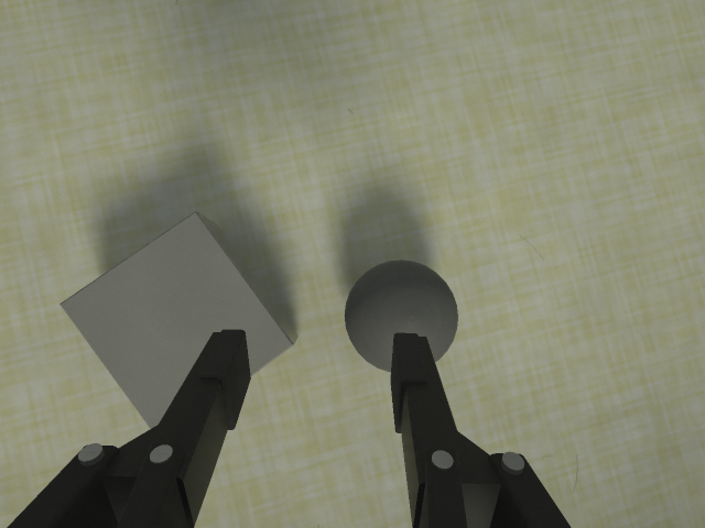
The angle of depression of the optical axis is 84°.
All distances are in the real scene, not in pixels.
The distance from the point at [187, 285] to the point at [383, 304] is 9.0 cm.
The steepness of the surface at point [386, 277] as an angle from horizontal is 50°.
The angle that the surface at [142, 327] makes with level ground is 0°.
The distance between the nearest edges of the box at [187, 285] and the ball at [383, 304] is 2.6 cm.
